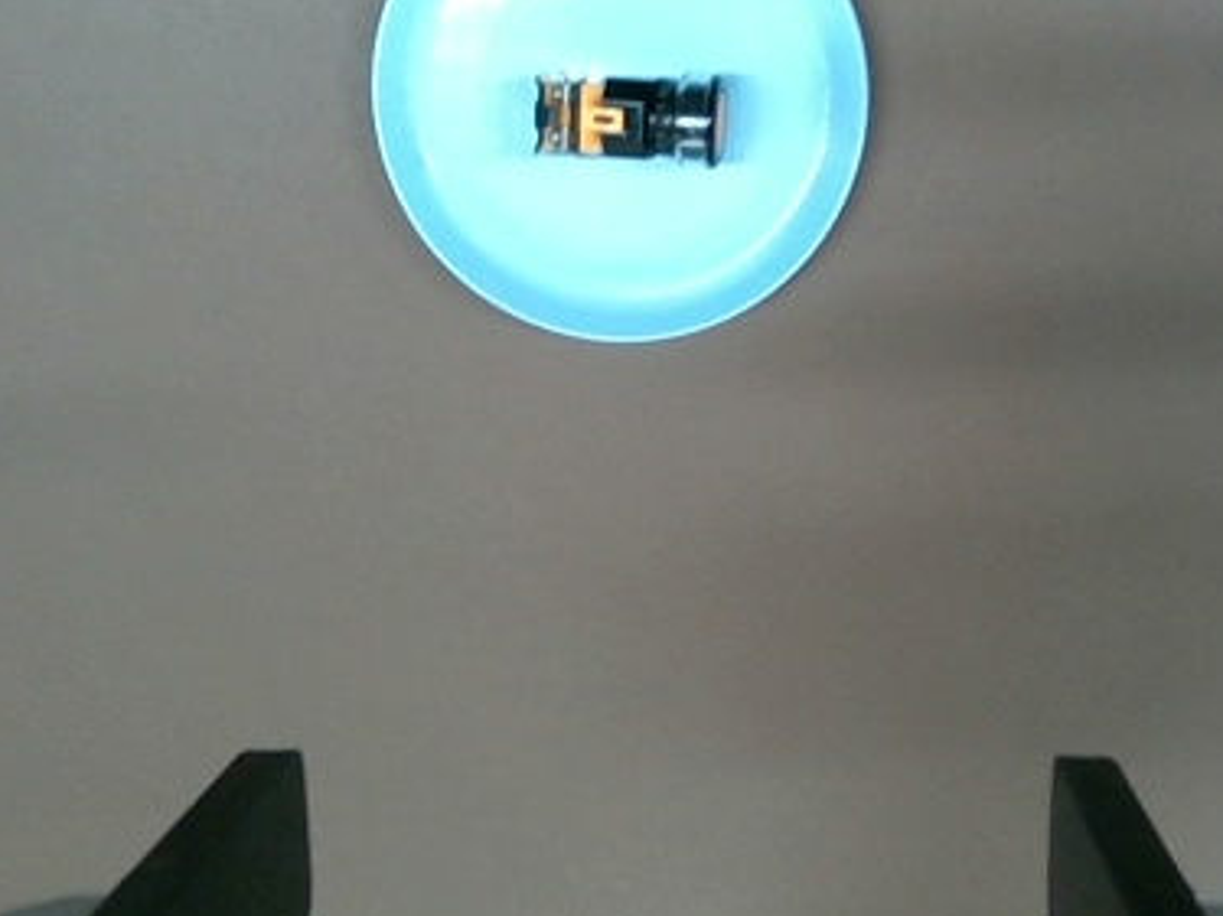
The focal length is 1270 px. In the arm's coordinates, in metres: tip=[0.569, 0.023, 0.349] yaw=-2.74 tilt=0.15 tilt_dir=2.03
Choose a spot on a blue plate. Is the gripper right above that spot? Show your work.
Blue plate: pixel (487, 206)
Going straight down, the gripper lands at: (722, 302)
Error right in the image ~ -0.091 m
Error up in the image ~ 0.039 m
Image right, in the arm's axes = (cos(yaw), sin(yaw)) = (cos(-2.74), sin(-2.74)) = (-0.920, -0.391)
Image up, in the arm's axes = (-sin(yaw), cos(yaw)) = (0.391, -0.920)
Move = error right * image right + error up * image up = -0.091 * (-0.920, -0.391) + 0.039 * (0.391, -0.920) = (0.099, 0.000) m
New position = tip + move = (0.569, 0.023) + (0.099, 0.000) = (0.668, 0.023) m
Distance to move = sqrt(0.099**2 + 0.000**2) = 0.099 m
Lined up (within 0.02 m)? 0.099 >= 0.02, so no
